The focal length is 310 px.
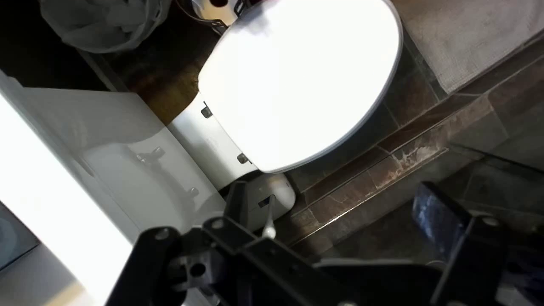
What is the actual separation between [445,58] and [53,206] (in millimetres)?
1111

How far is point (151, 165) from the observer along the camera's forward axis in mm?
555

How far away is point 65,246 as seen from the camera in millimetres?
361

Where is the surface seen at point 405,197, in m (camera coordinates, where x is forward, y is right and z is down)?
(0.946, 0.398, 0.131)

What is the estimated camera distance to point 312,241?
99.0 cm

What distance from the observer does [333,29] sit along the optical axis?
659 millimetres

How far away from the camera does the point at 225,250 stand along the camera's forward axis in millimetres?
100

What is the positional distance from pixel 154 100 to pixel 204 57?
236 millimetres

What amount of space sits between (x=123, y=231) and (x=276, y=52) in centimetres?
47.6

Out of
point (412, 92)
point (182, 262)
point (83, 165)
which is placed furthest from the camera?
point (412, 92)

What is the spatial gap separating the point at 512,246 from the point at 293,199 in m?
0.947

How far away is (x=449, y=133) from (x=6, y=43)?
3.788 feet

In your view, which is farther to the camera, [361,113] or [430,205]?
[361,113]

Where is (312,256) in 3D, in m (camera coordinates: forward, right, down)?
(1.000, 0.122, 0.326)

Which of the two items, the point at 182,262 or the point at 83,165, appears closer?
the point at 182,262

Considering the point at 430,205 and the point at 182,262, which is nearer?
the point at 182,262

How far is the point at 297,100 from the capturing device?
2.260 ft

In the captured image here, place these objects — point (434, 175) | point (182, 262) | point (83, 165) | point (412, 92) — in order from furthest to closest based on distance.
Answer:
point (412, 92), point (434, 175), point (83, 165), point (182, 262)

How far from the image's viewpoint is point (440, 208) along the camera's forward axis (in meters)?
0.137

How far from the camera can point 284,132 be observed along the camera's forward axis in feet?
2.306

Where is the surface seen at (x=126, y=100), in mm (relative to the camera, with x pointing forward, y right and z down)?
(646, -304, -111)

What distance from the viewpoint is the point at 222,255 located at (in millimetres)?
104

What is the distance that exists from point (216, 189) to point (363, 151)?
1.852 feet
